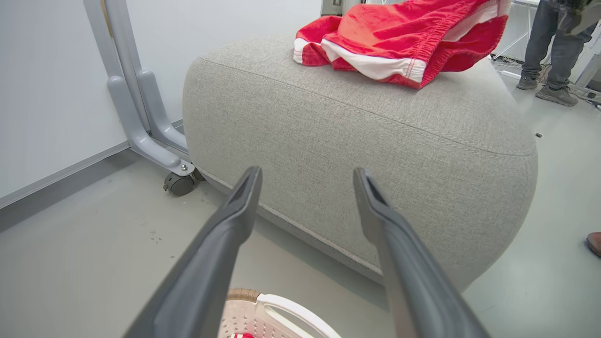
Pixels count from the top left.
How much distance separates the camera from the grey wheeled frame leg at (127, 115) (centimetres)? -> The grey wheeled frame leg at (127, 115) sits about 53.5 centimetres away.
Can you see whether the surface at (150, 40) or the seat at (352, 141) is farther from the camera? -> The more distant is the surface at (150, 40).
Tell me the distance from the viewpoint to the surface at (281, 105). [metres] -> It's roughly 0.305 metres from the lens.
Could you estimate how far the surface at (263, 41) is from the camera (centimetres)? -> Around 38.4 centimetres.
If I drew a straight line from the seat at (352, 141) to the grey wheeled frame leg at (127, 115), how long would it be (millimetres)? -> It's about 548 millimetres.
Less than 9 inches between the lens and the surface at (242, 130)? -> No
